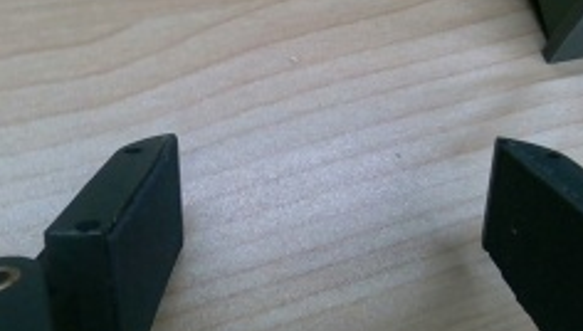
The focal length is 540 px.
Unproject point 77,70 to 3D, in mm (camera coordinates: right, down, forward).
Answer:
(-51, -23, 126)

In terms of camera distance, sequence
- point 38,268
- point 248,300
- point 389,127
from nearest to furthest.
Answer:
1. point 38,268
2. point 248,300
3. point 389,127

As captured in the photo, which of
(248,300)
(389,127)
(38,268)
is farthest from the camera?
(389,127)

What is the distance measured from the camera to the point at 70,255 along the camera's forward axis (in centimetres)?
6.5

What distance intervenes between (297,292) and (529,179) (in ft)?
0.165

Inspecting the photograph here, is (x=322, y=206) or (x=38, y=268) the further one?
(x=322, y=206)

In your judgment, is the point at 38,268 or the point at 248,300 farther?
the point at 248,300

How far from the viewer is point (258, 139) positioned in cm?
12.3

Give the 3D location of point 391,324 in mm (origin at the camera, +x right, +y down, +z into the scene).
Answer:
(20, 32, 109)

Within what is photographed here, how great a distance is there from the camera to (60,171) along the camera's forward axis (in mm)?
115

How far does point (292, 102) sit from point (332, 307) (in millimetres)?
49

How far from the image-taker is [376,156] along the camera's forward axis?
125mm

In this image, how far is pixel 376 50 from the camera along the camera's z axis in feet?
0.453

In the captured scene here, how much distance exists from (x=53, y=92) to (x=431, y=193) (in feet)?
0.294

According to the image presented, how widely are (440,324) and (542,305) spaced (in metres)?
0.032

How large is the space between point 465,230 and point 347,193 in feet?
0.089

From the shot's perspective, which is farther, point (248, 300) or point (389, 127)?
point (389, 127)

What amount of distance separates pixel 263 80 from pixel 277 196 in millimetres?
31

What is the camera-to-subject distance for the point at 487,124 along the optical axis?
132mm

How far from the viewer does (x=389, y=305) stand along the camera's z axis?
0.110m

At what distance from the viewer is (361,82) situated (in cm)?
13.3

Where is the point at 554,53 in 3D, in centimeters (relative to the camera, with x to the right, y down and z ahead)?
(6.8, -2.9, 13.9)

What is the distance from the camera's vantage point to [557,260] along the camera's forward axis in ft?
0.251
